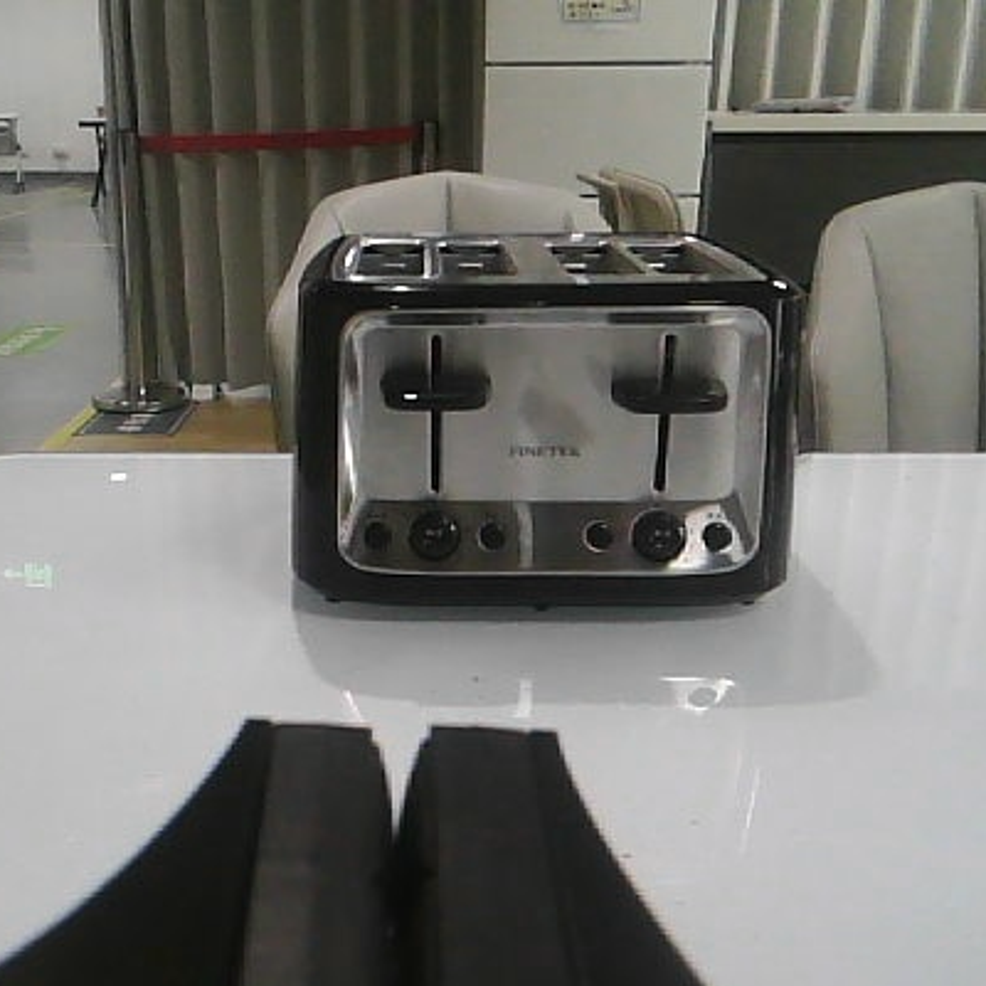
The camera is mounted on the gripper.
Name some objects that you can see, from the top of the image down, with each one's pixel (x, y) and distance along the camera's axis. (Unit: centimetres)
beige chair: [442, 200], 154.0 cm
black and silver toaster: [501, 417], 60.9 cm

